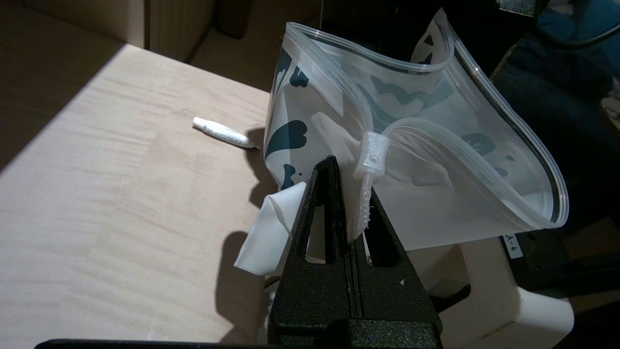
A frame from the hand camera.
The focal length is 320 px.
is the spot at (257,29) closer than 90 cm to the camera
No.
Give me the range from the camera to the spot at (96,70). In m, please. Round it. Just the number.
0.33
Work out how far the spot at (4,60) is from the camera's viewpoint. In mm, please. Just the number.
293
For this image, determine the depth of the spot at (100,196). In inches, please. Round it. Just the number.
10
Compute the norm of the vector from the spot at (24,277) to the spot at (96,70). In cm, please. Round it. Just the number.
22
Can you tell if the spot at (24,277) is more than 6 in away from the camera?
Yes.
